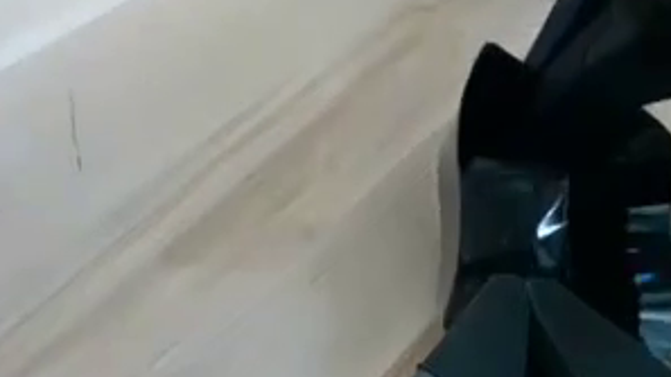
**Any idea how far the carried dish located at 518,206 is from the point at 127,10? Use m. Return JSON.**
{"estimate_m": 0.131}

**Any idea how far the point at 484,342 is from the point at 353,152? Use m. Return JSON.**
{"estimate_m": 0.165}

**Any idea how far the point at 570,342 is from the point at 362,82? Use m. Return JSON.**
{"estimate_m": 0.180}

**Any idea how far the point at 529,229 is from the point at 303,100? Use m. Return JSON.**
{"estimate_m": 0.089}

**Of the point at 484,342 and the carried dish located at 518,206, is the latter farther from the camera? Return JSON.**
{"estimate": true}

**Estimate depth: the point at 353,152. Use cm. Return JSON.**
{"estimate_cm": 24.1}

